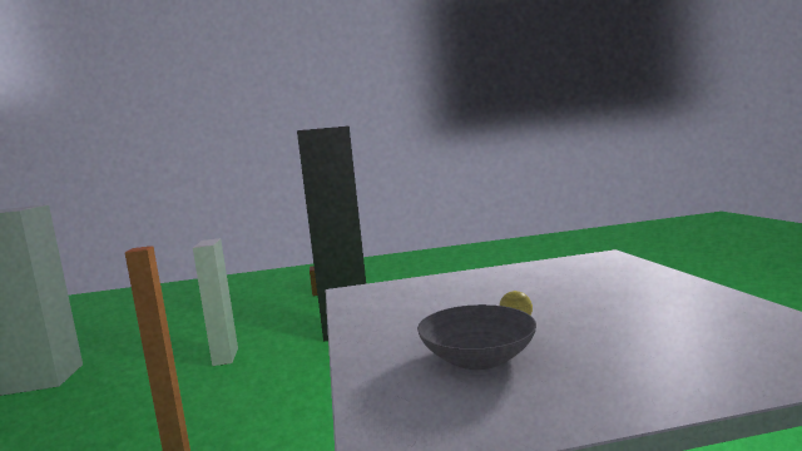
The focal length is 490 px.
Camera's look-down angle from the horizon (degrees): 10
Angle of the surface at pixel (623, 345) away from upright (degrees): 90
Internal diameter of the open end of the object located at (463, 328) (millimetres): 170
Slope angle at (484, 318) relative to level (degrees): 53
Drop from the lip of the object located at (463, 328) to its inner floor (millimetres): 46
